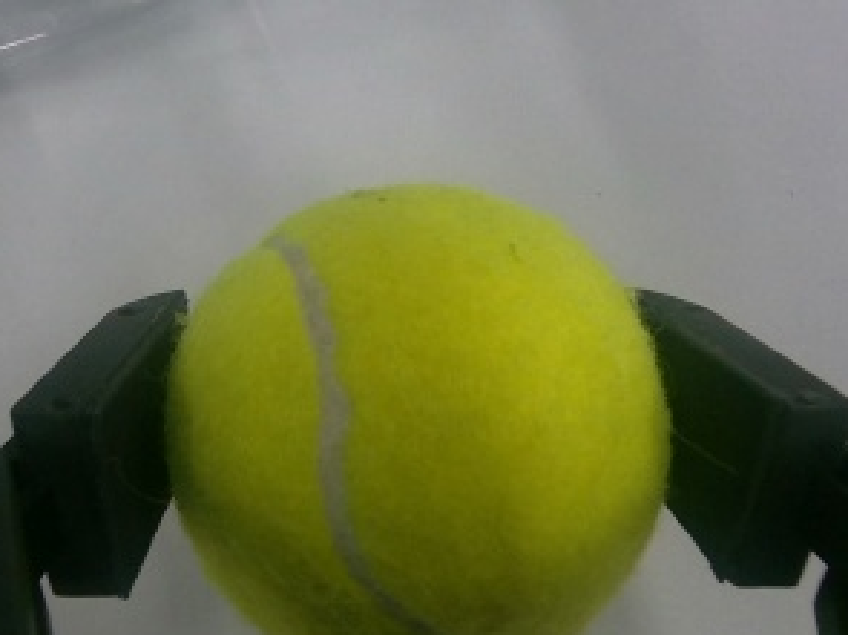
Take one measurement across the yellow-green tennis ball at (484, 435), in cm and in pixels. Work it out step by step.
Actual span ≈ 6.1 cm
Edges: (168, 435), (665, 435)
Span in pixels = 665 − 168 = 497 px
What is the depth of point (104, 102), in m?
0.14
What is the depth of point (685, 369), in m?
0.08
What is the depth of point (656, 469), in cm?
7.4
